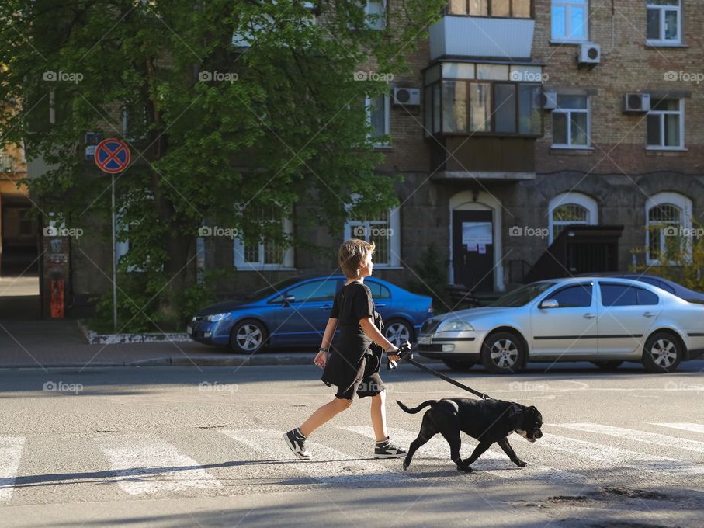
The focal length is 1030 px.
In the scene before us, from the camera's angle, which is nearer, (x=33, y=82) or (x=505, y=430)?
(x=505, y=430)

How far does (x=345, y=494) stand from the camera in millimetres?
6747

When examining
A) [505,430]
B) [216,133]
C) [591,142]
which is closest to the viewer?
[505,430]

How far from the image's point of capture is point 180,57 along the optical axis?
65.0ft

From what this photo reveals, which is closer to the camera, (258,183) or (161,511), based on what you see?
(161,511)

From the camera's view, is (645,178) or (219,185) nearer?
(219,185)

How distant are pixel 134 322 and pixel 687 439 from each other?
14346 millimetres

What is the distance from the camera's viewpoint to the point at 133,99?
20.7m

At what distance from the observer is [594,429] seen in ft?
32.5

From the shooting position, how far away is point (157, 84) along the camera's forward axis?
64.8 ft

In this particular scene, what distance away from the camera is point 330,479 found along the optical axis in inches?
284

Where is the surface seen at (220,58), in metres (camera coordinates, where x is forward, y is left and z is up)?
(20.77, 2.63, 4.12)

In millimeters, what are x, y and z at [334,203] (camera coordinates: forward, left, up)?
(21471, 354, 1265)

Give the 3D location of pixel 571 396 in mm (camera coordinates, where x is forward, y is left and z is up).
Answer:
(12866, -2737, -1649)

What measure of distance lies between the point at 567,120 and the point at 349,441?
76.0ft

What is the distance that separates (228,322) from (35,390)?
5864 millimetres

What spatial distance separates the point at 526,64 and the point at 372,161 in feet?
28.7

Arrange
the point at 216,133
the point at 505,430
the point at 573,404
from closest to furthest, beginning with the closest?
the point at 505,430
the point at 573,404
the point at 216,133

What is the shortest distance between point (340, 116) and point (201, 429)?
11.9m

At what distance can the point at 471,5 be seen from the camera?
28.2 metres

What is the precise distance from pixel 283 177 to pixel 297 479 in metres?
12.9

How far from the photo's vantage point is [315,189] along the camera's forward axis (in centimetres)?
2213

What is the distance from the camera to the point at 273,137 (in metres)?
20.2
